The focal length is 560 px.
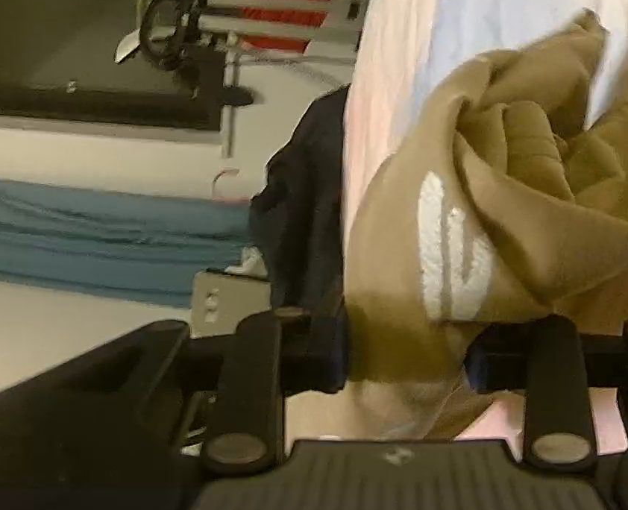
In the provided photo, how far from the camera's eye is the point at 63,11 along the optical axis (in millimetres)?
1731

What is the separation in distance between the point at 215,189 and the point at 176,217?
185 millimetres

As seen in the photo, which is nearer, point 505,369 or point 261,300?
point 505,369

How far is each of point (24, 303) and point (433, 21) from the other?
2244mm

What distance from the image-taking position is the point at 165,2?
4.234ft

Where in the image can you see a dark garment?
(303, 210)

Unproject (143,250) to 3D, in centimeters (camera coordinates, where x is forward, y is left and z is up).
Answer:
(211.1, 67.0, -0.1)

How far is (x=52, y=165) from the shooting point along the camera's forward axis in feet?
6.47

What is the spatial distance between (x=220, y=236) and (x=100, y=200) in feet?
1.61

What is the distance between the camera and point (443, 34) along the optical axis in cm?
44.8

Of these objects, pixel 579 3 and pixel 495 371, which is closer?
pixel 495 371

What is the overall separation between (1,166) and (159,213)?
2.292 ft

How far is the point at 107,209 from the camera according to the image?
203.6 cm

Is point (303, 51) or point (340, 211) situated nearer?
point (340, 211)

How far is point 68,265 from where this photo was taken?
2117 millimetres

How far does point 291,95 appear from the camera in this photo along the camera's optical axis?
1.85m

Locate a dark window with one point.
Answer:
(49,32)

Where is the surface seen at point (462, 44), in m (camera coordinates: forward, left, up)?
(0.418, -0.120, 0.172)

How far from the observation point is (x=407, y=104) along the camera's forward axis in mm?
559
